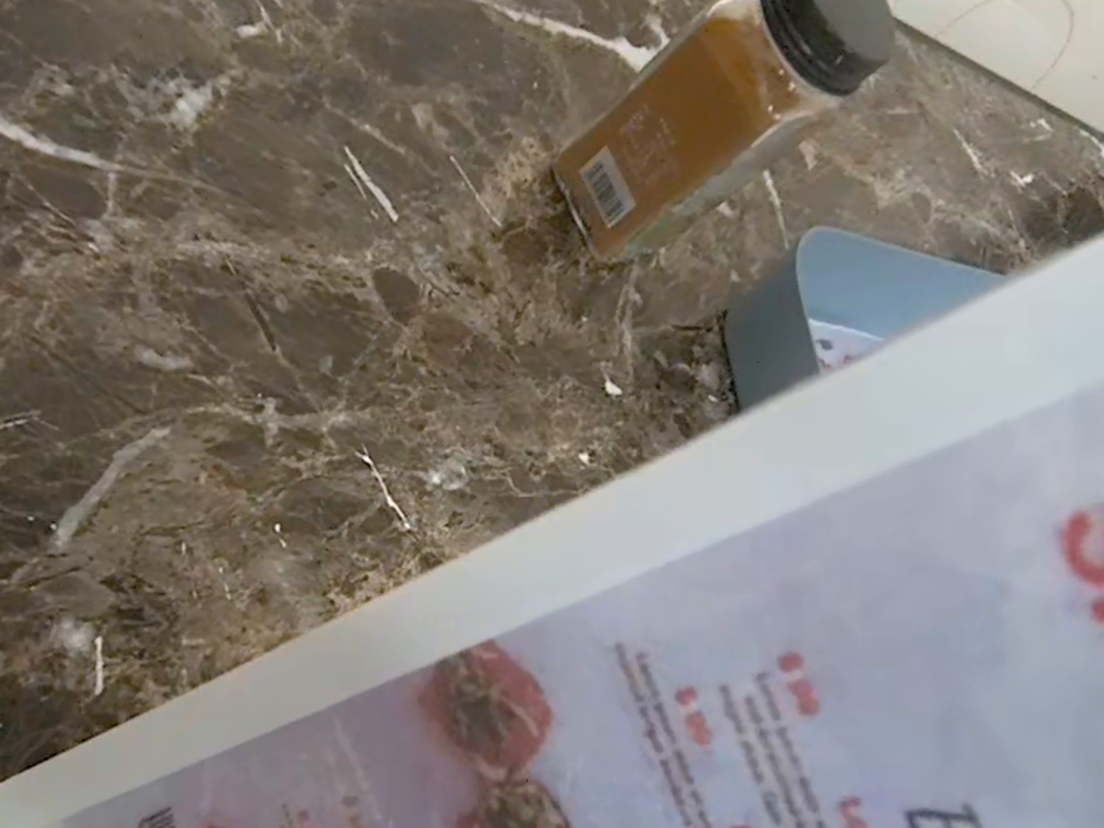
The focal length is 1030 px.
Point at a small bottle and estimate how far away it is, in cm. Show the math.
Location: (783, 48)
Opposite edges: (671, 41), (773, 158)
Apparent span = sqrt((773 - 671)**2 + (158 - 41)**2) = 155 px
True span ~ 4.5 cm
Distance from the camera = focal length * true span / apparent span = 1030 * 4.5 / 155 = 29.9 cm
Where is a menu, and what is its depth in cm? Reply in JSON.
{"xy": [935, 786], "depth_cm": 9.4}
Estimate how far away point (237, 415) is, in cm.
27.2
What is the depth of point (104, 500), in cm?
24.6
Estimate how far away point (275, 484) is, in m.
0.272
